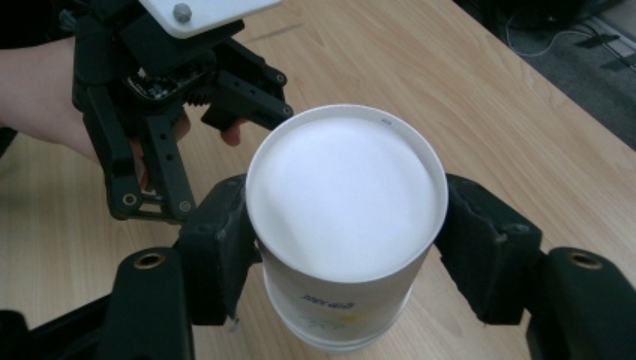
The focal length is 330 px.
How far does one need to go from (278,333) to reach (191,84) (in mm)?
191

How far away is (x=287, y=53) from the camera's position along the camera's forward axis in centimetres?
40.4

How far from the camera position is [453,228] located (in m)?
0.09

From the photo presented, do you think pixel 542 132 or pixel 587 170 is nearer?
pixel 587 170

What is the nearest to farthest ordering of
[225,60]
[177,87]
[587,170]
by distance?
[177,87] → [225,60] → [587,170]

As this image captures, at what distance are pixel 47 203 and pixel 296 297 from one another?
13.60 inches

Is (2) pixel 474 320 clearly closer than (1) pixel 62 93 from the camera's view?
No

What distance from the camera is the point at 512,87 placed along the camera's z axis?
0.36 m

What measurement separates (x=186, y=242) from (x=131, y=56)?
0.378 ft

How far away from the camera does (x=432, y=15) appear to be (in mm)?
427

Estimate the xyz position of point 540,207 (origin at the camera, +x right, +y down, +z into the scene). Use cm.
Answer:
(20.0, 2.5, 29.1)

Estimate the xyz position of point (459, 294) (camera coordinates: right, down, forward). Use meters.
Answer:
(0.113, 0.092, 0.258)

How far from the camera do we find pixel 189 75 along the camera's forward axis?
16.1cm

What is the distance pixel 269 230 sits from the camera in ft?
0.27

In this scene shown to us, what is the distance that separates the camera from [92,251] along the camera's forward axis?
11.44 inches

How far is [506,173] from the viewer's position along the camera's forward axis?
0.31 meters

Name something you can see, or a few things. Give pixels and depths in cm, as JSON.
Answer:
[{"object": "top cup", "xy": [345, 195], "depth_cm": 8.8}]

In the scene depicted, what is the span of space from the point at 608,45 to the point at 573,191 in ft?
4.92
